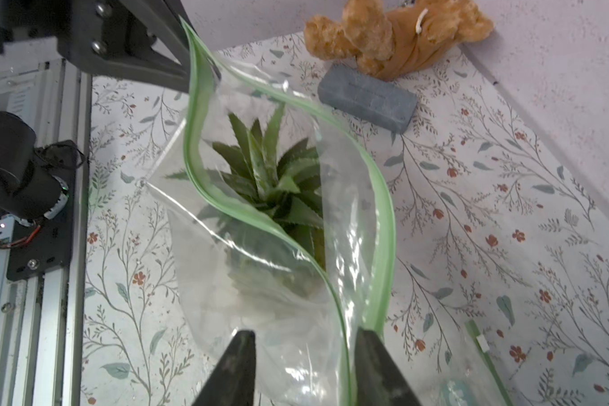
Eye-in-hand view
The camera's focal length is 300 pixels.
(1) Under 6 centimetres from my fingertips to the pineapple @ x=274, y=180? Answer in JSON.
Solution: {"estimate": false}
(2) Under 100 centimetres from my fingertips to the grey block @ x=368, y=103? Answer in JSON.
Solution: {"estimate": true}
